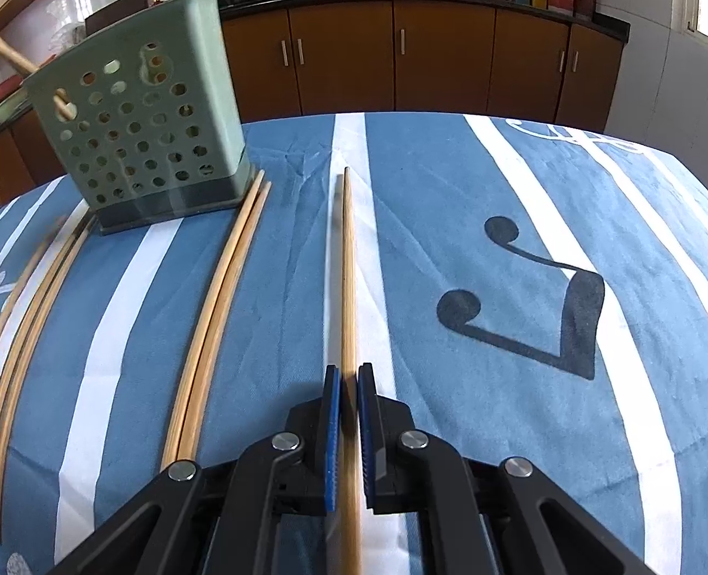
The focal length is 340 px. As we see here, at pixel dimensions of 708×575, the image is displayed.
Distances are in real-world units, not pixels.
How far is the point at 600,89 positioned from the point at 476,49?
724 millimetres

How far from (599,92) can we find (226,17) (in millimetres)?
1683

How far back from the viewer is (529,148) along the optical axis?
26.2 cm

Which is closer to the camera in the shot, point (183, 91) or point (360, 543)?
point (360, 543)

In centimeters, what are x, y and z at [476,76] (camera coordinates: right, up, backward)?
(50.7, 86.9, -112.1)

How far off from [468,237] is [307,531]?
16.6 cm

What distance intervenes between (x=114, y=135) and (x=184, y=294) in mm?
114

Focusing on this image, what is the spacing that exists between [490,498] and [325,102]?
1.38 m

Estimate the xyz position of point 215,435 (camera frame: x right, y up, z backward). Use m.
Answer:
(-0.055, -0.059, -0.117)

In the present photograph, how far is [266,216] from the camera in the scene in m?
0.20

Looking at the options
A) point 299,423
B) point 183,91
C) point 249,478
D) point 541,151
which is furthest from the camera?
point 541,151

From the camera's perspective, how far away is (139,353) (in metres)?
0.14

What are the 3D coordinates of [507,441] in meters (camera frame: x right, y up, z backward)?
(0.059, -0.059, -0.110)

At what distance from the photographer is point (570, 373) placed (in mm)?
125

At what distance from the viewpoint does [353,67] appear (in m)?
1.09

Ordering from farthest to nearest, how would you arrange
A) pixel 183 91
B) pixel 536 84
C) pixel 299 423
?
pixel 536 84
pixel 183 91
pixel 299 423

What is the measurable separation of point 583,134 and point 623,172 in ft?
0.28

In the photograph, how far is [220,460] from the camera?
11.0cm

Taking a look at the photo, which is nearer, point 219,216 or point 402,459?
point 402,459

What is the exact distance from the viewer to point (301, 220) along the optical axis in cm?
19.8

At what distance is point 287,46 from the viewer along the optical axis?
3.245 feet

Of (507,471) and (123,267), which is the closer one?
(507,471)

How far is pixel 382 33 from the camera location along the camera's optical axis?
984 mm
